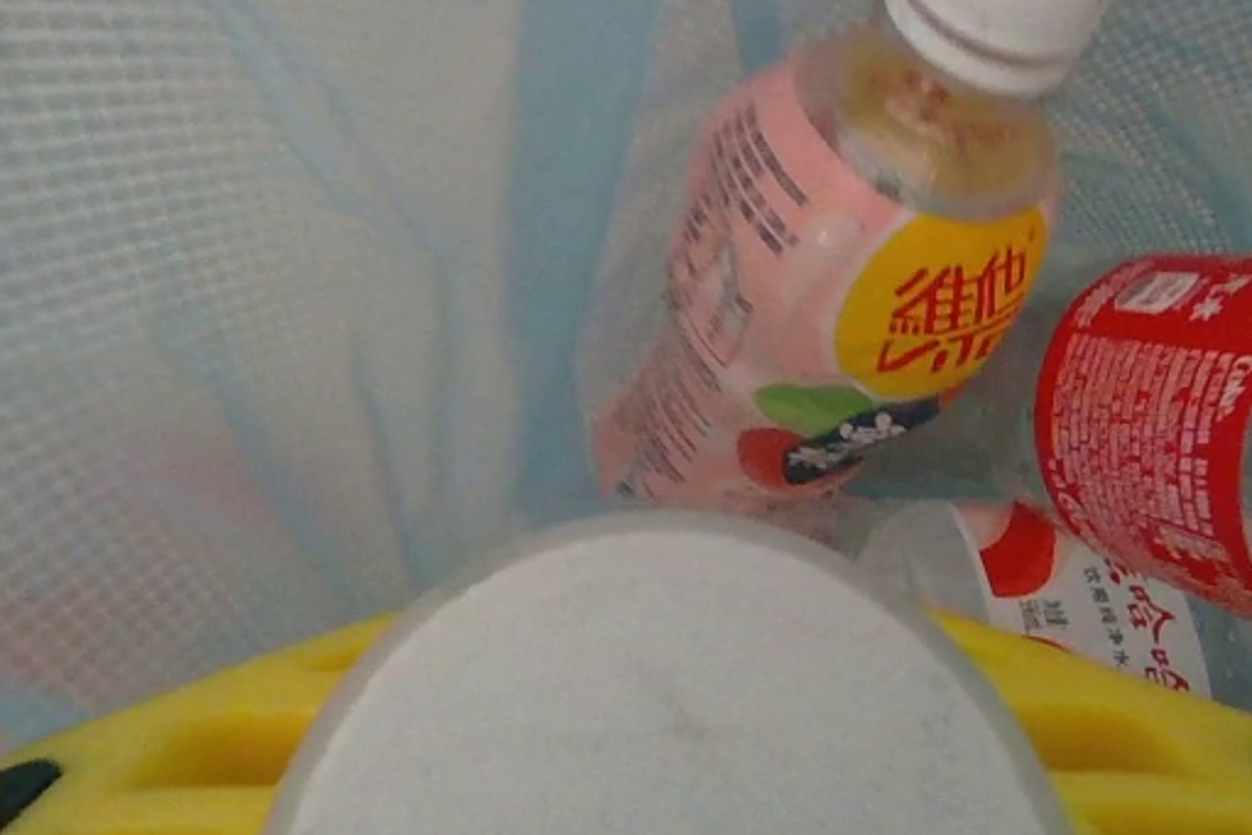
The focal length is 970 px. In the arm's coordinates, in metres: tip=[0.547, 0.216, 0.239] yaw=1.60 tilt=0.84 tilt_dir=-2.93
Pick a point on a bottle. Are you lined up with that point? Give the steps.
Bottle: pixel (858, 246)
Going straight down, the gripper lands at: (653, 655)
Error right in the image ≈ 0.025 m
Error up in the image ≈ 0.059 m
Image right, in the arm's axes = (cos(yaw), sin(yaw)) = (cos(1.60), sin(1.60)) = (-0.029, 1.000)
Image up, in the arm's axes = (-sin(yaw), cos(yaw)) = (-1.000, -0.029)
Move = error right × image right + error up × image up = 0.025 × (-0.029, 1.000) + 0.059 × (-1.000, -0.029) = (-0.060, 0.023) m
Goal = tip + move = (0.547, 0.216) + (-0.060, 0.023) = (0.487, 0.239) m
Distance to move = √((-0.060)² + 0.023²) = 0.064 m
Lined up (within 0.02 m)? 0.064 ≥ 0.02, so no
